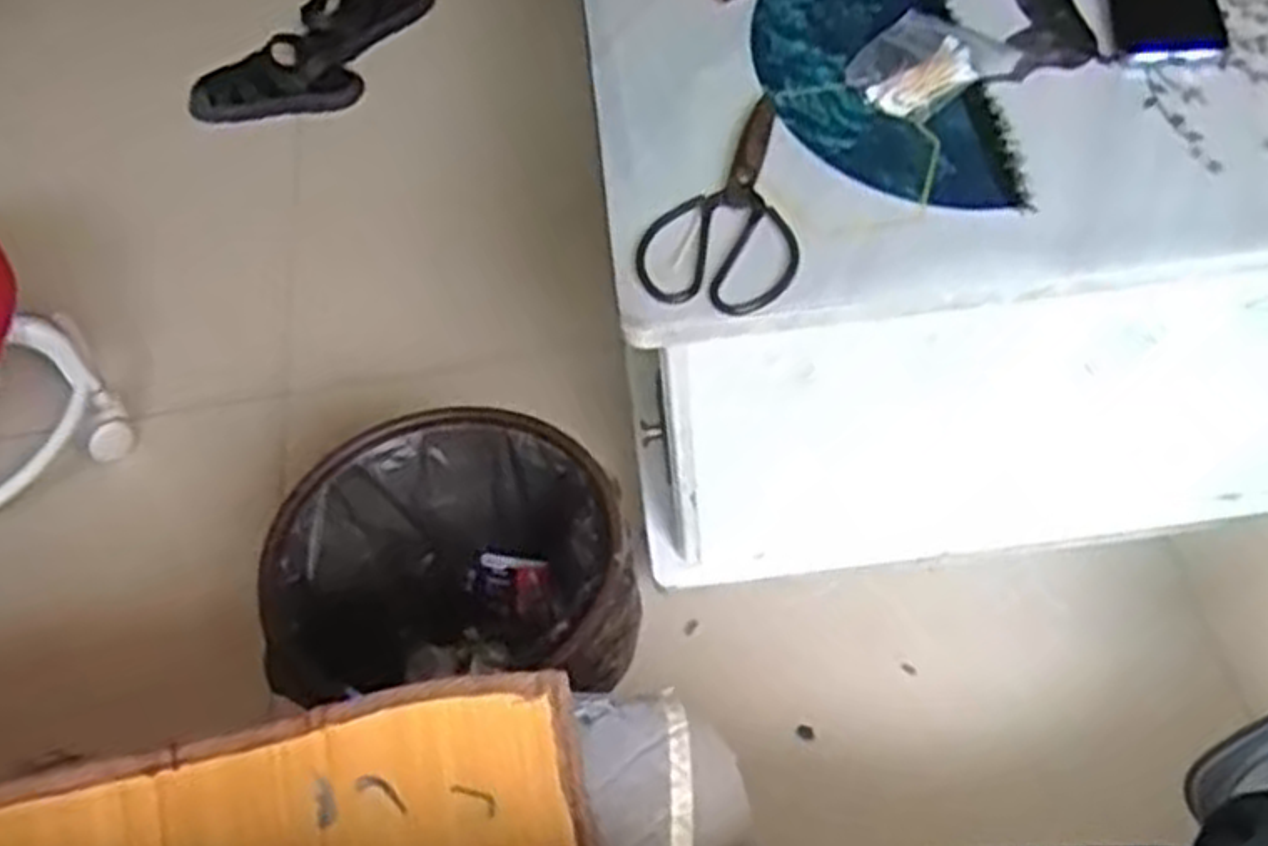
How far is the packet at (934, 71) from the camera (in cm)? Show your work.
Edges: (870, 106), (1004, 41)
Real span ≈ 10.5 cm
Span in the image = √((1004 − 870)² + (106 − 41)²) = 149 px
Focal length ≈ 1190 px
Depth = focal length × real span / span in the image = 1190 × 10.5 / 149 = 83.9 cm
